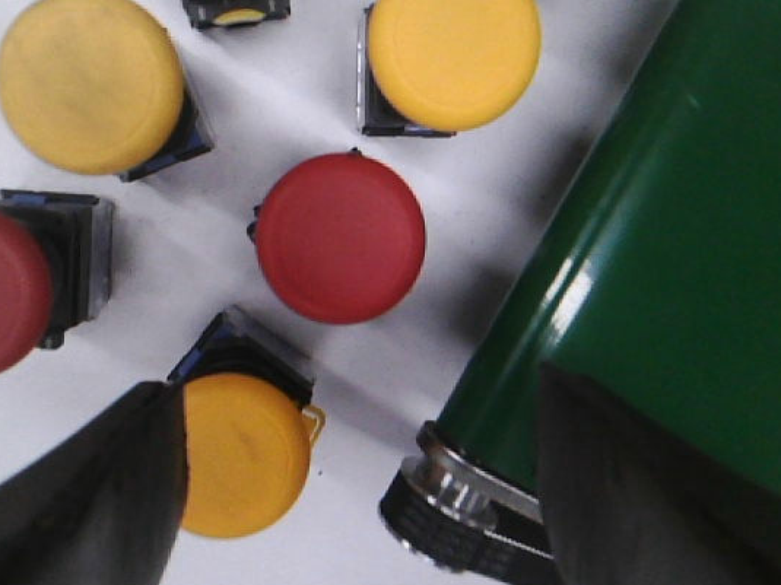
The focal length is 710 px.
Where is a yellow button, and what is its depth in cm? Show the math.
Pixel: (89, 72)
Edge pixels: (27, 145), (152, 19)
Span in pixels = √((152 − 27)² + (145 − 19)²) = 177 px
Actual span ≈ 3.7 cm
Depth = focal length × actual span / span in pixels = 710 × 3.7 / 177 = 14.8 cm
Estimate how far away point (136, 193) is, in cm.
22.6
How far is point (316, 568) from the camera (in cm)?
24.8
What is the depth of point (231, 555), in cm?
24.5
